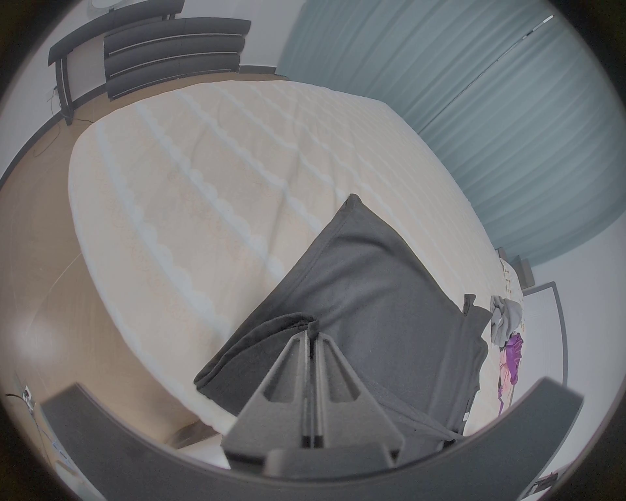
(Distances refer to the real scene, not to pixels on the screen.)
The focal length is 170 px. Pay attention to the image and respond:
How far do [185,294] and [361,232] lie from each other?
214mm

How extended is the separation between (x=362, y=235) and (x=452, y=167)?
4.844 feet

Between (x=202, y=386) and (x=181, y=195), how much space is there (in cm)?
18.4

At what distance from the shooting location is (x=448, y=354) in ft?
0.776

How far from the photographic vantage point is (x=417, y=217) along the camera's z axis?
345mm

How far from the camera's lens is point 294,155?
241 mm

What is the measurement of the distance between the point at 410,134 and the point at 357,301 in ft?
3.376

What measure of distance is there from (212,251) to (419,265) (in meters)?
0.309

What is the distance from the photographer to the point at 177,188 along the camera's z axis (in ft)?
0.485

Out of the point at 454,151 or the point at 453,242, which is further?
the point at 454,151

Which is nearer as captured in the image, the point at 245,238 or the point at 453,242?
the point at 245,238

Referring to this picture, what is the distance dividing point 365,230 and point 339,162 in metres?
0.146

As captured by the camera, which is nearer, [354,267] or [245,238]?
[245,238]

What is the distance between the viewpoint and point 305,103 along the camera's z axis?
33.9 cm

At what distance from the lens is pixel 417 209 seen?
14.19 inches

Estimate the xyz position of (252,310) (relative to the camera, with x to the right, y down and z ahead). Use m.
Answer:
(-0.055, 0.055, 0.146)

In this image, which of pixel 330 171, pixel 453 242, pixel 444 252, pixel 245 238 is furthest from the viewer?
pixel 453 242

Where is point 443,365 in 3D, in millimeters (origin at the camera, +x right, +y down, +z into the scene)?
(241, 211, 223)

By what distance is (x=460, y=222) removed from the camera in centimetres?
53.7

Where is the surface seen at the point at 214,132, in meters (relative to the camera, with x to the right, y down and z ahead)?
(-0.142, -0.172, 0.194)

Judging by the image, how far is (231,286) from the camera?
0.144m

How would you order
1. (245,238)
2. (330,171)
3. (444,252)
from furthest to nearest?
(444,252) → (330,171) → (245,238)

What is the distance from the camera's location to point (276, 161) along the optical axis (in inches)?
8.73
